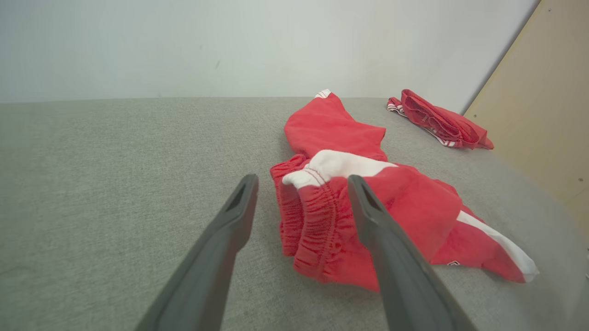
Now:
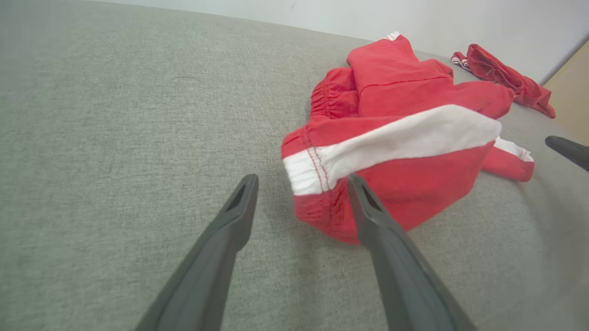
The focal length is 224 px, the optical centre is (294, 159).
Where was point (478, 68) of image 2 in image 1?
[414, 115]
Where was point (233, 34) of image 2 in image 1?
[115, 145]
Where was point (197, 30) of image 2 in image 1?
[63, 149]
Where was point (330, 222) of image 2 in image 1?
moved
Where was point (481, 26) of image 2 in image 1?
[410, 60]
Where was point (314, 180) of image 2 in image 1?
moved
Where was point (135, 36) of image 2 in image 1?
out of view
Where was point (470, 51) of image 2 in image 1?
[404, 97]
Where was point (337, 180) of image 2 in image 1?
moved
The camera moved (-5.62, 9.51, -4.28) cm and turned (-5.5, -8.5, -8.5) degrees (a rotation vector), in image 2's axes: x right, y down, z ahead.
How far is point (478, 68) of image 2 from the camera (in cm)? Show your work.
Same point in image 1: (414, 115)
Lens distortion: too large to triangulate
Estimated depth ≈ 42.2 cm
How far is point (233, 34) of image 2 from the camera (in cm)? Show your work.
Same point in image 1: (115, 145)
Lens distortion: small
With the camera's turn undone = (115, 145) rotated by (5.5, 8.5, 8.5) degrees = (167, 104)
Disparity in y = 104 - 34 = 70 px
Pixels from centre = 104 - 159 = -55 px
Depth = (focal length · move down - pixels from centre · move ahead) / disparity = (224 · 9.51 - (-55) · (-4.28)) / 70 = (2130.24 - 235.4) / 70 = 1894.84 / 70 = 27.1 cm
